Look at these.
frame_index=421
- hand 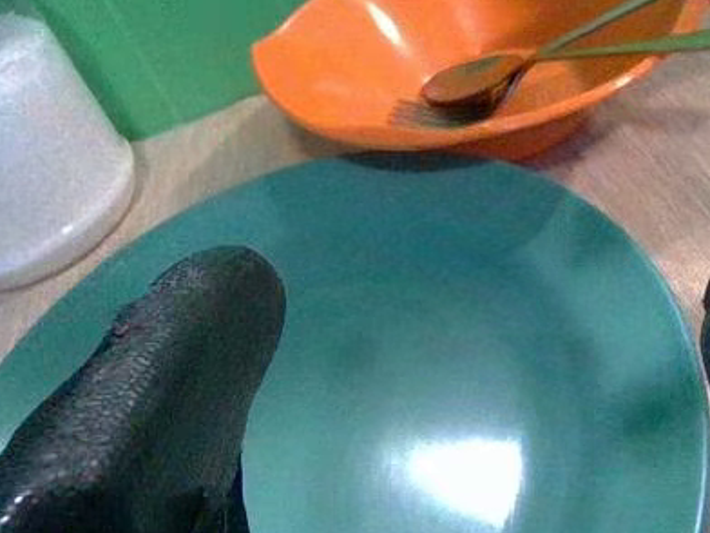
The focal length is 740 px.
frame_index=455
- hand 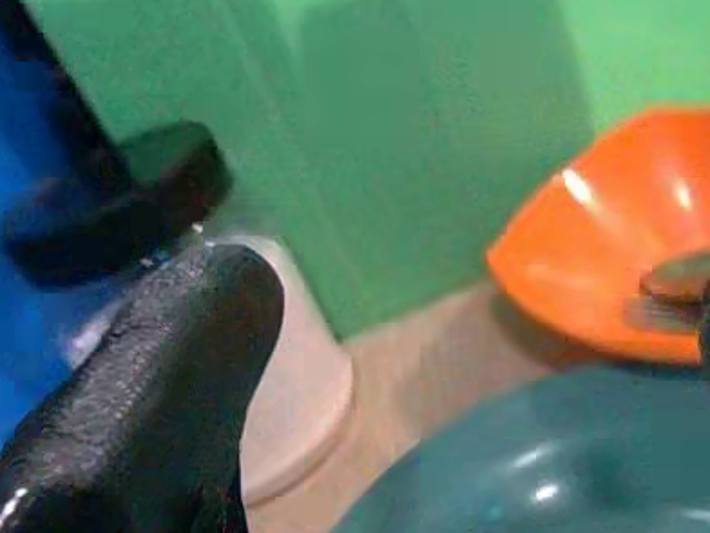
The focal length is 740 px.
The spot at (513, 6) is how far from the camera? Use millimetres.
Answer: About 344 mm.
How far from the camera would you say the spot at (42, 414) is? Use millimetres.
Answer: About 70 mm.
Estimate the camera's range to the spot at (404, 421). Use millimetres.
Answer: About 349 mm.
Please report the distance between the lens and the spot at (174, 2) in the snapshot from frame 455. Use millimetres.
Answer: About 326 mm.
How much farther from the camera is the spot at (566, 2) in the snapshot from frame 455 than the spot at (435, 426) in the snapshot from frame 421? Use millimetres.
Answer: 117 mm.
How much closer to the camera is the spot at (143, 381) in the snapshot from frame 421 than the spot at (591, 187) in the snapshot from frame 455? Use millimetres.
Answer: 293 mm.
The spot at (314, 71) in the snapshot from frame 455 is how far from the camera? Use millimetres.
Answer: About 347 mm.
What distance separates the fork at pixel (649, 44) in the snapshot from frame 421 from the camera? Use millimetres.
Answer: About 237 mm.
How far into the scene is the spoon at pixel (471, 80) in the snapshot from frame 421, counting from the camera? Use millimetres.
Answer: About 329 mm.
